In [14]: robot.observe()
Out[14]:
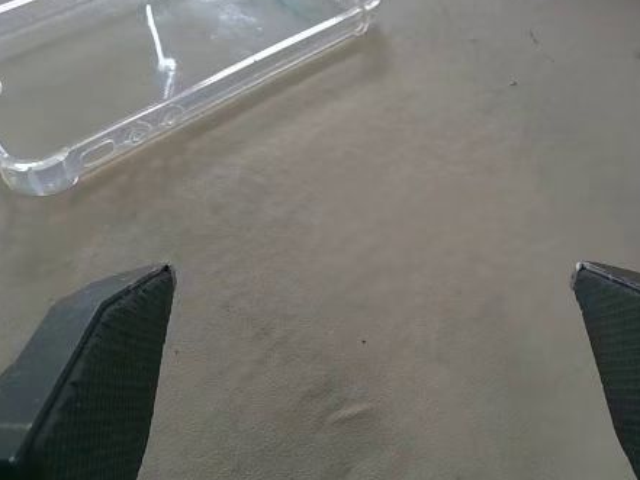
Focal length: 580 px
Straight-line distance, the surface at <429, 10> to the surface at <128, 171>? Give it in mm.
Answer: roughly 117 millimetres
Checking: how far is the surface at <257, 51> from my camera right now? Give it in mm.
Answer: Its depth is about 177 millimetres.
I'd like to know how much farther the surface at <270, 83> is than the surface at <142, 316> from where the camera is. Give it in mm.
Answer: 82 millimetres.
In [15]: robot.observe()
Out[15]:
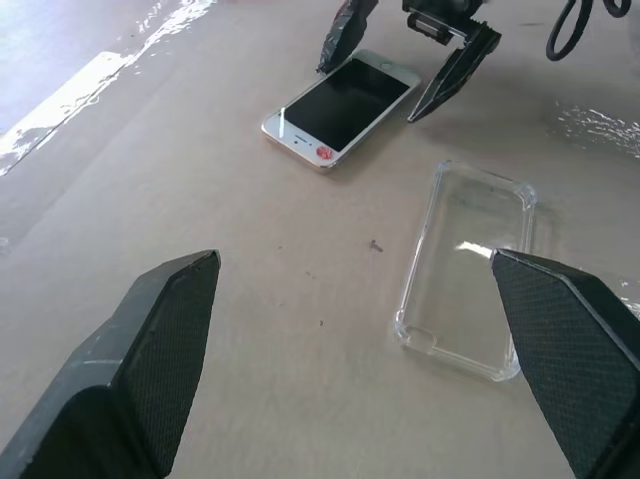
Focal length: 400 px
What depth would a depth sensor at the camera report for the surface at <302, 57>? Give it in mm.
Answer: 293 millimetres from the camera.
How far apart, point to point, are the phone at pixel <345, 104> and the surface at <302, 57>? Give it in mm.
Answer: Somewhere around 60 millimetres.
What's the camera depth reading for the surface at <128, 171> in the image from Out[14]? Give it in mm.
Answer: I'd estimate 147 millimetres.
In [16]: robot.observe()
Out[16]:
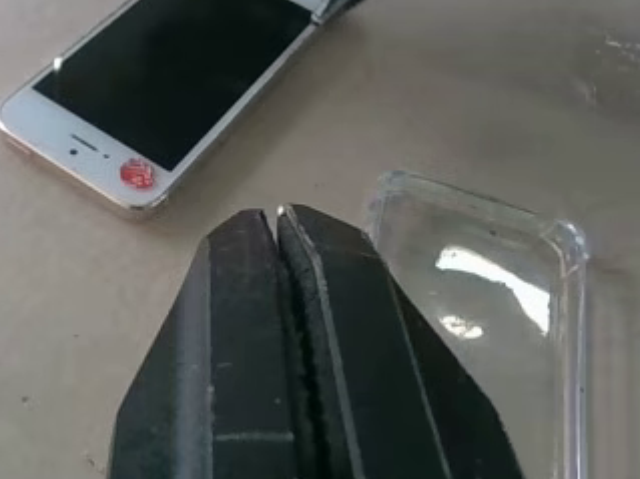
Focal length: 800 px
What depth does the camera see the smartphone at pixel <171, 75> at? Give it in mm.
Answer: The smartphone at pixel <171, 75> sits about 238 millimetres away.
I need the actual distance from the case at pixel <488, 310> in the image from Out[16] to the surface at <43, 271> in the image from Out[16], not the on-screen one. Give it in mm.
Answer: They're about 118 millimetres apart.
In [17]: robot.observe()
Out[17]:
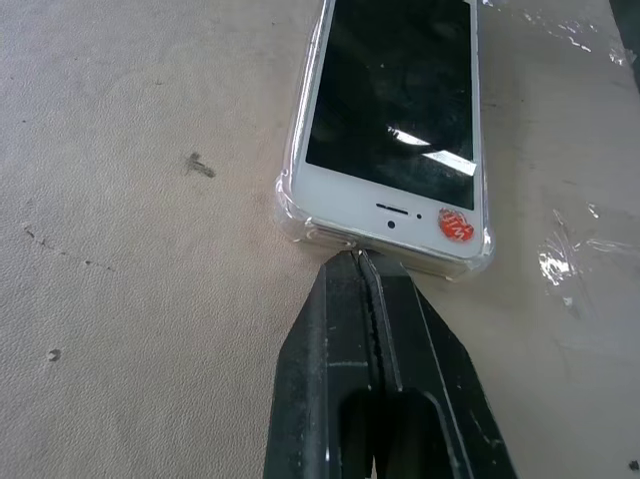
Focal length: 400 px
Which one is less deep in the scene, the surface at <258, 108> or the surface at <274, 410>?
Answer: I'd say the surface at <274, 410>.
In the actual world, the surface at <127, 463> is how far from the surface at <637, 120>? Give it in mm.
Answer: I'd say 218 millimetres.
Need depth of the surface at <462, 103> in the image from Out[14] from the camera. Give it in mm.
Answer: Looks like 172 millimetres.
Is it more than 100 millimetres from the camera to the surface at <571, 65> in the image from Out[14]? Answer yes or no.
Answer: yes
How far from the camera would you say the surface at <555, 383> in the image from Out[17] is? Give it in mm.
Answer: It's roughly 99 millimetres from the lens.
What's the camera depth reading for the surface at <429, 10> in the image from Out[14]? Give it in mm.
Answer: Looks like 196 millimetres.
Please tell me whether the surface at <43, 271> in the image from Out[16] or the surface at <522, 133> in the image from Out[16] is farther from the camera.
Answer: The surface at <522, 133> in the image from Out[16], I'd say.
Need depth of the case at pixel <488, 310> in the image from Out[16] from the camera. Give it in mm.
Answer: Depth: 221 millimetres.
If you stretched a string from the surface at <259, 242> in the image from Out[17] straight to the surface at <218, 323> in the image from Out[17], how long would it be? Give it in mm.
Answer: About 22 millimetres, straight-line.
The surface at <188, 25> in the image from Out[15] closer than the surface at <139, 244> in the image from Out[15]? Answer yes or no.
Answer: no
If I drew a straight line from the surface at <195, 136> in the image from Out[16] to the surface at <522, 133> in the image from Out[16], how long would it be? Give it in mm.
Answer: I get 106 millimetres.
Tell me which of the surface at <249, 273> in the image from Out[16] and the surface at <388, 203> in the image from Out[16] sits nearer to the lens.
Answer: The surface at <249, 273> in the image from Out[16] sits closer.
